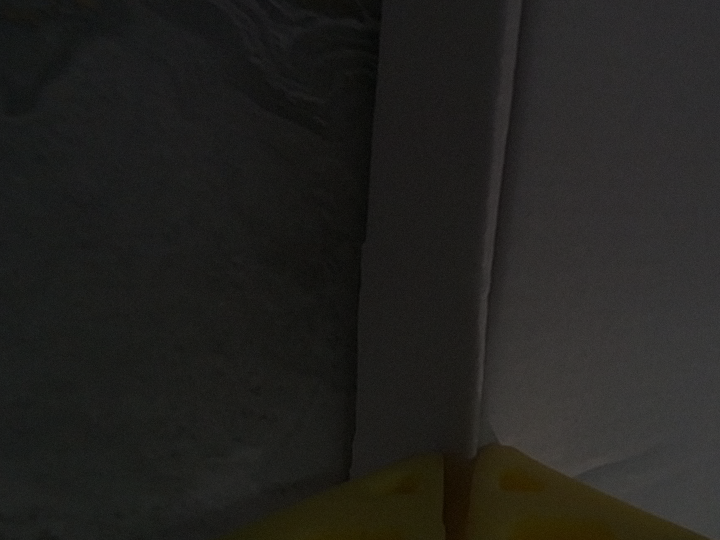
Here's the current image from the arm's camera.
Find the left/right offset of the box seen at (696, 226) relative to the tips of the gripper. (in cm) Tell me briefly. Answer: Roughly 4.3cm to the right.
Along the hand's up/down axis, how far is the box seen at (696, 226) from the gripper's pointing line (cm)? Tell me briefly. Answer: Go 2.6cm up.
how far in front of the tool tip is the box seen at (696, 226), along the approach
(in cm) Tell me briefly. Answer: 3.5cm.
